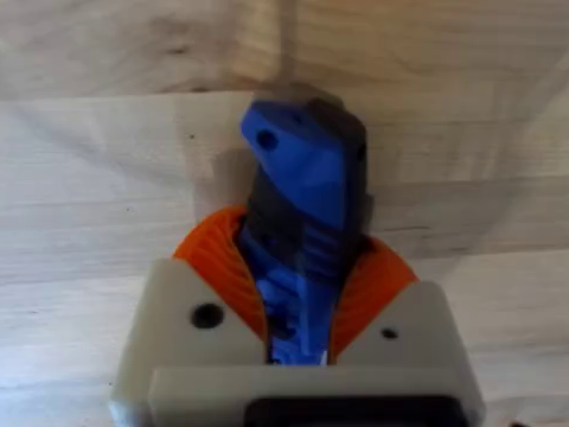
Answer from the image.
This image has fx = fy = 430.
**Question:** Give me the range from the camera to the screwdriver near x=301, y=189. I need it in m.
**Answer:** Close to 0.162 meters.

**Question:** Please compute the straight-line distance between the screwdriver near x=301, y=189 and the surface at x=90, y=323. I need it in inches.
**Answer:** ~5.8 inches

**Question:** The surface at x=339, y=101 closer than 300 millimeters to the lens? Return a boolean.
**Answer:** True

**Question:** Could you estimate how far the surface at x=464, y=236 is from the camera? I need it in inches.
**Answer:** That's 8.4 inches.

